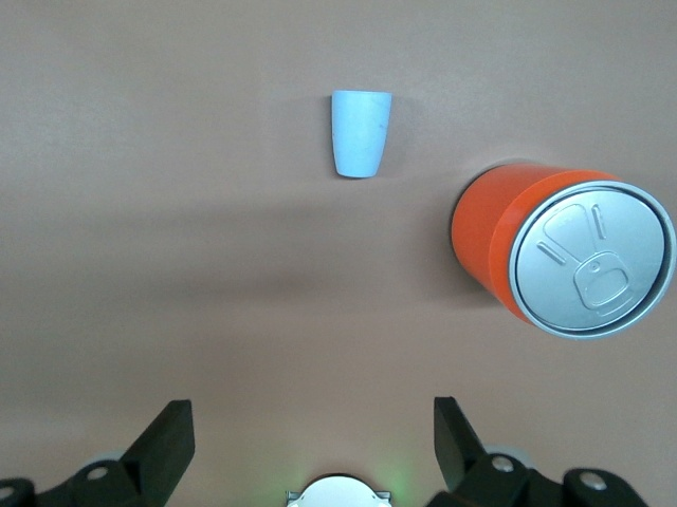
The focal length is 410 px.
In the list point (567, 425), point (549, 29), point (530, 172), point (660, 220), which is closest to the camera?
point (660, 220)

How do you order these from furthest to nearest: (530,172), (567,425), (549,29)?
(567,425), (549,29), (530,172)

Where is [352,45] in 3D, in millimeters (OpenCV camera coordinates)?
(16, -279, 542)

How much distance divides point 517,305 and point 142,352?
57.0 centimetres

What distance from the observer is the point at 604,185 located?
386 millimetres

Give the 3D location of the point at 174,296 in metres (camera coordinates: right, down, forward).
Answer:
(-0.260, 0.064, 0.636)

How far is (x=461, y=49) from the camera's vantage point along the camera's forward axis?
0.540 meters

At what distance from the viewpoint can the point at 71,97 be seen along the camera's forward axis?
22.16 inches

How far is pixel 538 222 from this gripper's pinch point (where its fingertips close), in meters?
0.321

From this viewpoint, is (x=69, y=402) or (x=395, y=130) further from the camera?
(x=69, y=402)

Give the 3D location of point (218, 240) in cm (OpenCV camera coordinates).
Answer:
(-18.3, -2.2, 61.2)

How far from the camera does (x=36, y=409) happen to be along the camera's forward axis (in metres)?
0.692

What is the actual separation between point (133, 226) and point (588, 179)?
1.937ft

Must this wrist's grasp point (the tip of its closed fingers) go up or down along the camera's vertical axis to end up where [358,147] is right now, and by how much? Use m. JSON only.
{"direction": "up", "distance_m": 0.196}

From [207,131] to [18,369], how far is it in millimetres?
512

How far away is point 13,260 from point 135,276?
189 mm

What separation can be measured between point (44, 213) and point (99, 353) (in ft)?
0.770

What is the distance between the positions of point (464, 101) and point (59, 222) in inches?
24.17

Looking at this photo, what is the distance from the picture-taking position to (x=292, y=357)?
2.163 ft

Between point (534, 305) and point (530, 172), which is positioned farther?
point (530, 172)

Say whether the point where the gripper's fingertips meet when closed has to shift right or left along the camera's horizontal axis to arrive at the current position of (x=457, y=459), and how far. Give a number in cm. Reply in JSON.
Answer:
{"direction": "right", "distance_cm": 4.5}

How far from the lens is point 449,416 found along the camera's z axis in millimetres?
134

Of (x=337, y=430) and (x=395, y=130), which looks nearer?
(x=395, y=130)

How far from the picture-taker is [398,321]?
25.22 inches

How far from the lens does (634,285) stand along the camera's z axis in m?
0.409

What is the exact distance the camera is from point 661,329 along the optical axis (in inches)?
24.94

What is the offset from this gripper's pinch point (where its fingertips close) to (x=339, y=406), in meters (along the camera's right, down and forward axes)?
(0.007, 0.192, 0.517)
